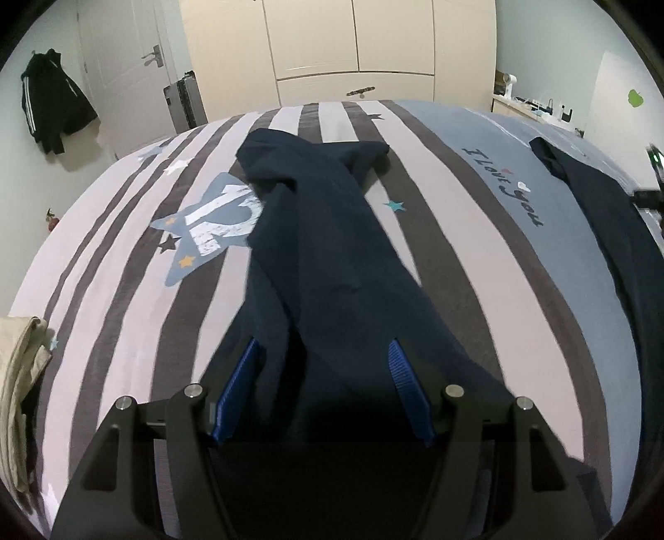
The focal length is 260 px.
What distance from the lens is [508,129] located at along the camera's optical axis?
1.387 ft

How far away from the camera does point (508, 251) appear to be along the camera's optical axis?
189 mm

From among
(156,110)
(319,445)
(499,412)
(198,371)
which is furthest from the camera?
(156,110)

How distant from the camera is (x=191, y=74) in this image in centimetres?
95.1

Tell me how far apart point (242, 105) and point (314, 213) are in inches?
48.02

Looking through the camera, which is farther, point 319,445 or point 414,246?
point 414,246

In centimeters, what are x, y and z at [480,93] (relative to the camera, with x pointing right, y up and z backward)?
(83.2, 95.7, -93.6)

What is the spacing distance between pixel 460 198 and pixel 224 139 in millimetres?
447

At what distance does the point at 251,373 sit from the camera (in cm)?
10.1

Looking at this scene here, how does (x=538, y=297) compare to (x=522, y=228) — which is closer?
(x=538, y=297)

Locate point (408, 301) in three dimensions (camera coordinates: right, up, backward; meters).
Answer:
(0.049, -0.018, -0.145)

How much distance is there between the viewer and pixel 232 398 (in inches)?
3.01

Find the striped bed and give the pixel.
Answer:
(104, 291)

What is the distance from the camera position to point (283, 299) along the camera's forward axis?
14.8 centimetres

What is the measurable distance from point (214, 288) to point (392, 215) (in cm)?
17.1

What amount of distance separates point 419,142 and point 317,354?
1.182ft

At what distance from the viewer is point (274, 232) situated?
0.163 metres

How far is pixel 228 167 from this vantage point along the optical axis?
34.2cm
